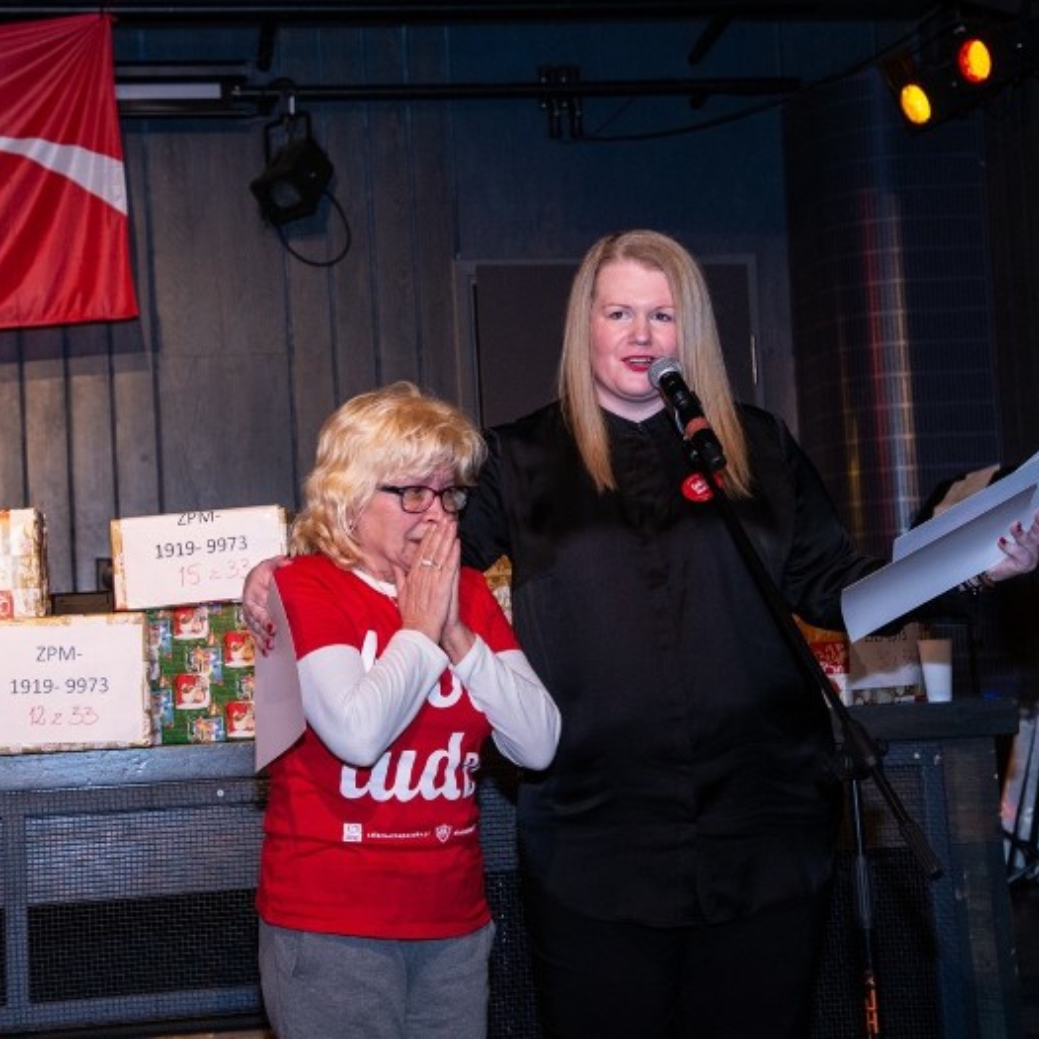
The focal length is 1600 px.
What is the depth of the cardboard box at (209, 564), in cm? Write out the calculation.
Edge pixels: (111, 564), (287, 548)
True span across the line of sight ~ 33.0 cm
Span in pixels = sqrt((287 - 111)**2 + (564 - 548)**2) = 177 px
Depth = focal length * true span / span in pixels = 1600 * 33.0 / 177 = 298.3 cm
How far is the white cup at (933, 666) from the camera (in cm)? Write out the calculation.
Edge pixels: (934, 638), (936, 703)
True span across the line of sight ~ 12.7 cm
Span in pixels = sqrt((936 - 934)**2 + (703 - 638)**2) = 65 px
Depth = focal length * true span / span in pixels = 1600 * 12.7 / 65 = 312.6 cm
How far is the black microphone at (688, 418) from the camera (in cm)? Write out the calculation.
Edge pixels: (659, 359), (717, 475)
True span across the line of sight ~ 15.0 cm
Span in pixels = sqrt((717 - 659)**2 + (475 - 359)**2) = 130 px
Depth = focal length * true span / span in pixels = 1600 * 15.0 / 130 = 184.6 cm
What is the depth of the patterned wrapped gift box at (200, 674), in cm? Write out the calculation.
Edge pixels: (200, 605), (200, 743)
True span across the line of sight ~ 25.5 cm
Span in pixels = 743 - 605 = 138 px
Depth = focal length * true span / span in pixels = 1600 * 25.5 / 138 = 295.7 cm
